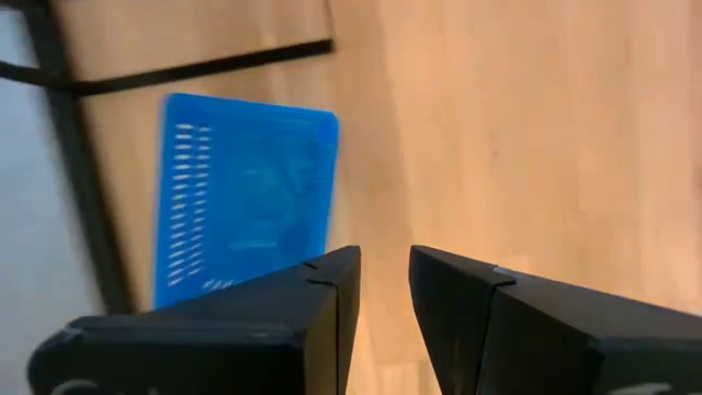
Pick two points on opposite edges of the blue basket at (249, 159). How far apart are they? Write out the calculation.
Actual span ≈ 13.2 cm
Opposite edges: (159, 199), (329, 210)
Span in pixels = √((329 − 159)² + (210 − 199)²) = 170 px
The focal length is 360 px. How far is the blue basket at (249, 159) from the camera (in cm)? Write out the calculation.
Depth = focal length × actual span / span in pixels = 360 × 13.2 / 170 = 28.0 cm
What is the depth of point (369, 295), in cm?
31.3
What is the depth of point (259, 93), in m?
0.292
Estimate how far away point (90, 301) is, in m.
0.317
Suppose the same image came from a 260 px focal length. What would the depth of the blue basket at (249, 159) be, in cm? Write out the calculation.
Depth = focal length × actual span / span in pixels = 260 × 13.2 / 170 = 20.2 cm
